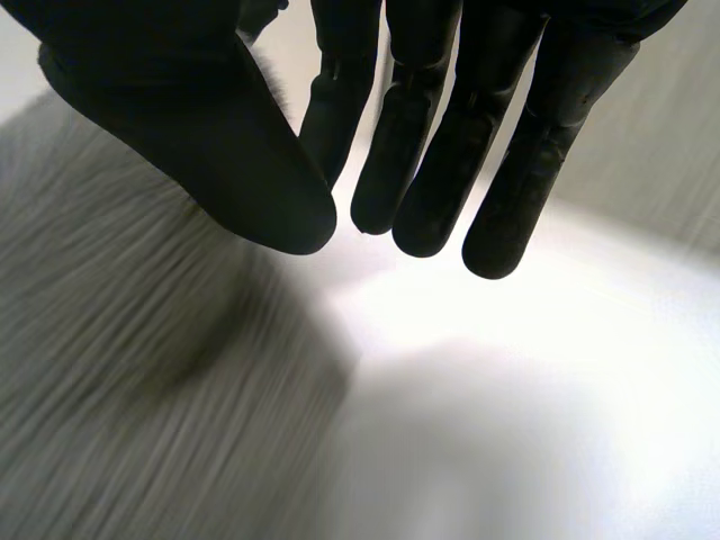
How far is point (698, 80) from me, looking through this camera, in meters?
Approximately 0.494 m
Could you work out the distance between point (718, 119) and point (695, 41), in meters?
Approximately 0.091 m
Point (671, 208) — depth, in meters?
Approximately 0.540 m
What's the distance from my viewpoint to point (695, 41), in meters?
Approximately 0.489 m
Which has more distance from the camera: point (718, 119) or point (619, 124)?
Point (619, 124)
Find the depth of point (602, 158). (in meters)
Approximately 0.589 m
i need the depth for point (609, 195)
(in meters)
Approximately 0.592 m
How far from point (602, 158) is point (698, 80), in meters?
Approximately 0.127 m
